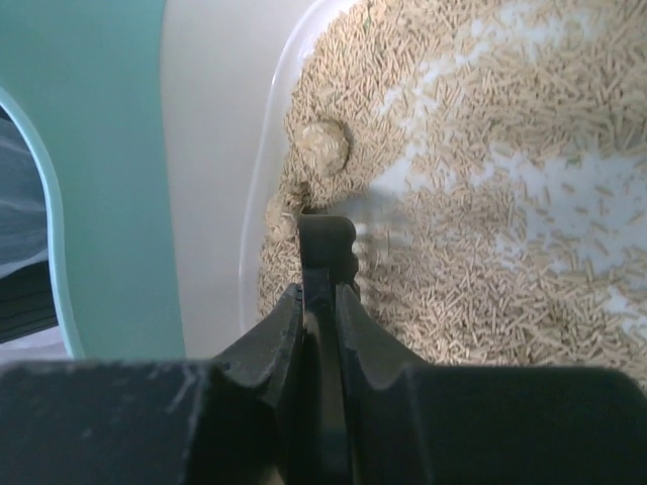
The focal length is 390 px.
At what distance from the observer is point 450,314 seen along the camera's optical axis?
197 mm

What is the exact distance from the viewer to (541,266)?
165 millimetres

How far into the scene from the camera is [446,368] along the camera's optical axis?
3.4 centimetres

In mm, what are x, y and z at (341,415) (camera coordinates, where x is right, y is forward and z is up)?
(4, 88, -38)

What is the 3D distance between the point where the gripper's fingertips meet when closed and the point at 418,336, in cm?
8.6

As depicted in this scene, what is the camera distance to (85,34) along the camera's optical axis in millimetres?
169

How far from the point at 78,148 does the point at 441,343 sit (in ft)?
0.648

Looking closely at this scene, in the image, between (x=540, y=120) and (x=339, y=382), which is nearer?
(x=339, y=382)

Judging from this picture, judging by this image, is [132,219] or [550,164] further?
[132,219]

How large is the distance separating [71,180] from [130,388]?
18.2 cm

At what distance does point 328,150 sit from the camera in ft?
0.739

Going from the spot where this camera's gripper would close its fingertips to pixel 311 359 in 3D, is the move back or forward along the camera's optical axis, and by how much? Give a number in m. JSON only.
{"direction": "back", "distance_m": 0.041}

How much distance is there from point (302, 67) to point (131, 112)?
0.107 metres

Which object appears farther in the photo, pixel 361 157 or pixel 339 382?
pixel 361 157

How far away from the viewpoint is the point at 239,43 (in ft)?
0.736

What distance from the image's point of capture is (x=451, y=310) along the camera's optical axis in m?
0.197

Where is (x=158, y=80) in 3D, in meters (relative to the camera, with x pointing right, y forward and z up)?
(-0.091, 0.214, 0.091)

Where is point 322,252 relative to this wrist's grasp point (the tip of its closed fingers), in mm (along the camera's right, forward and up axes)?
(1, 30, 15)

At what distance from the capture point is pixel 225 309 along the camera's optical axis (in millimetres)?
277

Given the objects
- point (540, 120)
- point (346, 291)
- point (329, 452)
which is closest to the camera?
point (329, 452)

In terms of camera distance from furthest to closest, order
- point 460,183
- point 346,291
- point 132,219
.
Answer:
point 132,219
point 460,183
point 346,291

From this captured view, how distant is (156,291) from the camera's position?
233 millimetres

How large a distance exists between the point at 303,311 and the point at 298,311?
0.039 ft

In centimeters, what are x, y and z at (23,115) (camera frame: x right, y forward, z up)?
(-12.3, 15.9, 5.3)

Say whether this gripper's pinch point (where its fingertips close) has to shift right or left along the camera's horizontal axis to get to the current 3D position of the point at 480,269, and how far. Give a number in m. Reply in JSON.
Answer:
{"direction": "right", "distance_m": 0.075}

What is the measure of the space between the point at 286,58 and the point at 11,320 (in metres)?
0.239

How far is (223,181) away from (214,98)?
0.051 meters
